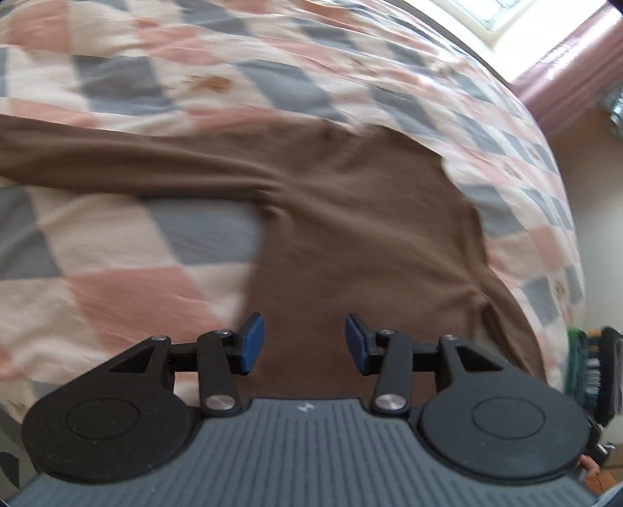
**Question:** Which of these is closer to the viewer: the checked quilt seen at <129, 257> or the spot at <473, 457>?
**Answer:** spot at <473, 457>

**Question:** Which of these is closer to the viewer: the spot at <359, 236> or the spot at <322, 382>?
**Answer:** spot at <322, 382>

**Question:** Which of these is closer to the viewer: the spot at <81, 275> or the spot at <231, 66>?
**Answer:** spot at <81, 275>

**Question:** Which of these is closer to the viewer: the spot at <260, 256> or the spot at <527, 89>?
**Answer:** spot at <260, 256>

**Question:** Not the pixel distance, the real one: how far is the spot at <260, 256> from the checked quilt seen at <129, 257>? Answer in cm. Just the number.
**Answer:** 14.4

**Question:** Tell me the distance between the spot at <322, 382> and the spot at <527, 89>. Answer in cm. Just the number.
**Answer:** 213.5

